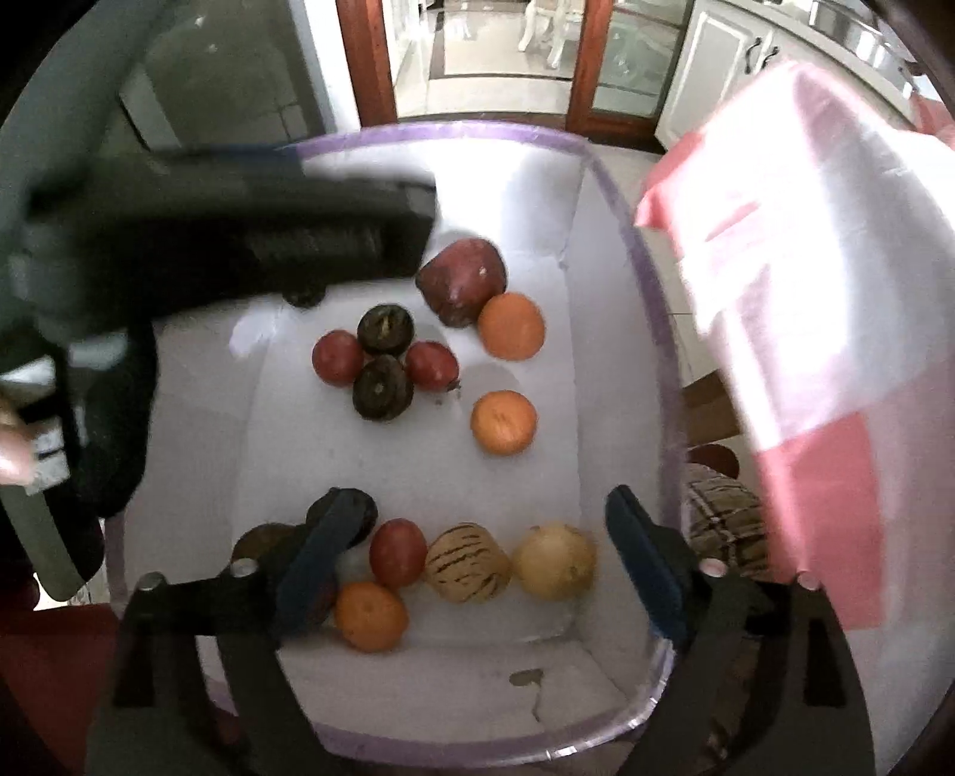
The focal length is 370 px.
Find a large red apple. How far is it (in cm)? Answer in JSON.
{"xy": [463, 281], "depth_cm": 22.9}
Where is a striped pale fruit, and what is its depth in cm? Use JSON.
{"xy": [467, 563], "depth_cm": 17.0}
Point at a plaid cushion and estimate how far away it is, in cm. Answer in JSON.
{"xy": [723, 520], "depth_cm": 28.1}
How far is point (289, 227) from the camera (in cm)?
6.1
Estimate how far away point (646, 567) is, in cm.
8.1
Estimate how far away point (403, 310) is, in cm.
24.6
